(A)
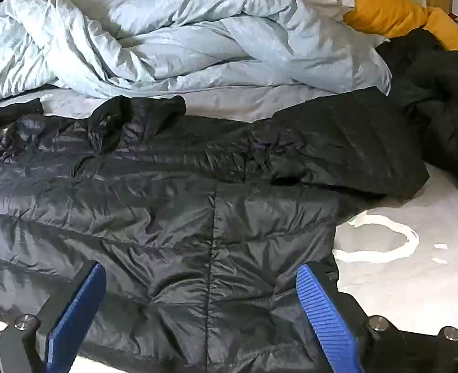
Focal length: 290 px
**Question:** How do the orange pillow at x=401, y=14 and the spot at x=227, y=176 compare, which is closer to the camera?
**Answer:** The spot at x=227, y=176

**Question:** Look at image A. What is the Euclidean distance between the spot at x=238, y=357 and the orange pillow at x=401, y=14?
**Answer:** 37.9in

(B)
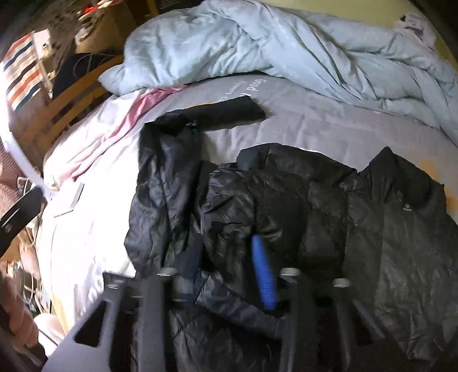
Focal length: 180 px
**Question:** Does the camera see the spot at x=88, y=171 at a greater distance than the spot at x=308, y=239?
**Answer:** Yes

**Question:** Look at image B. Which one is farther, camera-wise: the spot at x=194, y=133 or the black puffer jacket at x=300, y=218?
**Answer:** The spot at x=194, y=133

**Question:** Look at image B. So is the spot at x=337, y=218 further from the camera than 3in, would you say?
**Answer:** Yes

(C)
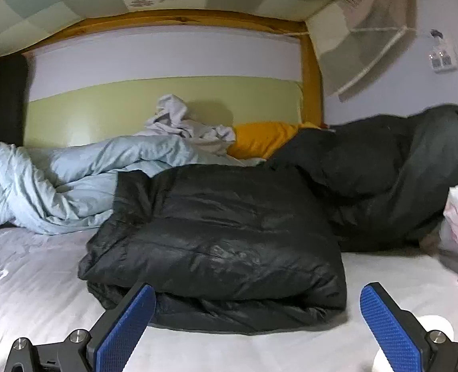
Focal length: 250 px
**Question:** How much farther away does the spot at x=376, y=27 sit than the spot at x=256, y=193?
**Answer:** 13.4in

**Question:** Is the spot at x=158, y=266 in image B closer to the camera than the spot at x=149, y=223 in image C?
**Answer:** Yes

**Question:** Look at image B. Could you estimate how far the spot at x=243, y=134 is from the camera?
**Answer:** 12.7in

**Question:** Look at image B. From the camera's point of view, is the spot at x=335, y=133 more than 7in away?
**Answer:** Yes

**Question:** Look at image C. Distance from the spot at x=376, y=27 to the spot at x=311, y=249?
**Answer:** 34.5in

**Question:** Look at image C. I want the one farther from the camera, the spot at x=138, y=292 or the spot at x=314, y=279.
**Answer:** The spot at x=314, y=279

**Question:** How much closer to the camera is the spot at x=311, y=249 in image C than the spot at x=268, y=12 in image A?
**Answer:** 13.9in

